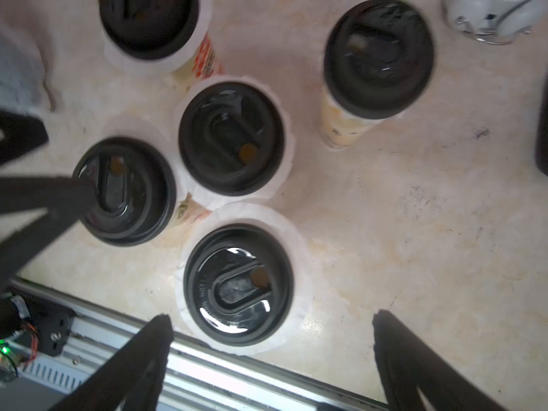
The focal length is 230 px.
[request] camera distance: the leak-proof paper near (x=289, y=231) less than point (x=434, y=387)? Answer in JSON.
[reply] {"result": false}
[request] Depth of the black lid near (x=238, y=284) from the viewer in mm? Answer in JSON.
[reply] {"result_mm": 177}
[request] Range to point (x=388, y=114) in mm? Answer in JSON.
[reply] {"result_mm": 191}
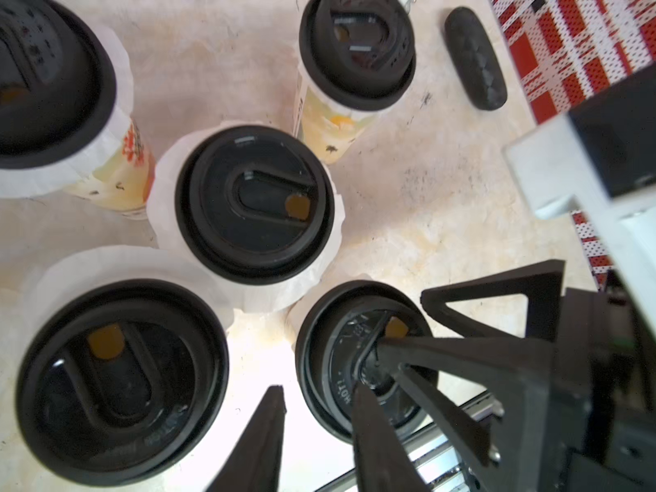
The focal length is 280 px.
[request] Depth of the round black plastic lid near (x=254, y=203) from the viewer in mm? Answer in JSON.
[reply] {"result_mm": 145}
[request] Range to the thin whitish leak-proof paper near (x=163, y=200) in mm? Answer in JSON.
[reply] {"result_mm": 149}
